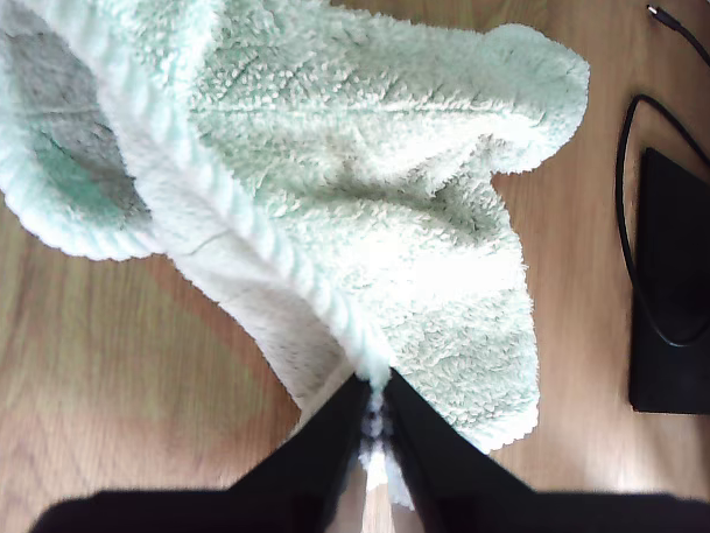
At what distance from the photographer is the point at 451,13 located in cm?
25.8

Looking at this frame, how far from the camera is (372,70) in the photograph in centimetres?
17.9

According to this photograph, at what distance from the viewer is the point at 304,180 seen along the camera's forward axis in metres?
0.177

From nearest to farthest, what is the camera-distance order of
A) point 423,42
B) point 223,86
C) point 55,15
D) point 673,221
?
1. point 55,15
2. point 223,86
3. point 423,42
4. point 673,221

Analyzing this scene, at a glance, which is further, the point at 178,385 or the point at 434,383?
the point at 434,383

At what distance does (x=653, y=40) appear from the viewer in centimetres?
39.8

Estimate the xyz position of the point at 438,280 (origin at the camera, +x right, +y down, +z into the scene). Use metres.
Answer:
(0.032, 0.005, 0.200)

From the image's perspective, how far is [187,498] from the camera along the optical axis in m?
0.056

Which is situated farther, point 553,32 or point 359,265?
point 553,32

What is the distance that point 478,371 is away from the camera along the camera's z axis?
21.0cm

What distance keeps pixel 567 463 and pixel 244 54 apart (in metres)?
0.273

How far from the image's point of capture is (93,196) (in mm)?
149

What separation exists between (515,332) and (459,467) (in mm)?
143

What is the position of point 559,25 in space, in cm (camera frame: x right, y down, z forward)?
(12.2, -14.5, 31.7)

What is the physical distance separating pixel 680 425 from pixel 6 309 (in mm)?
436

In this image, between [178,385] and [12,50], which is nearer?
[12,50]

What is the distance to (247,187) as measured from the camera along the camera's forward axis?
164mm

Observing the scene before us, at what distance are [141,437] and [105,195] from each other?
0.235 ft

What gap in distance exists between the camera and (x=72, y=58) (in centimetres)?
14.3

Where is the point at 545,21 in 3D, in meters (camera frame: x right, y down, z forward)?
(0.110, -0.142, 0.307)

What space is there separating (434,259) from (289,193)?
0.195 feet

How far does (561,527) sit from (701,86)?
0.525m

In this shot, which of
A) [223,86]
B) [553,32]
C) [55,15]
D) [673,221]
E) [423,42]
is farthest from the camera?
[673,221]
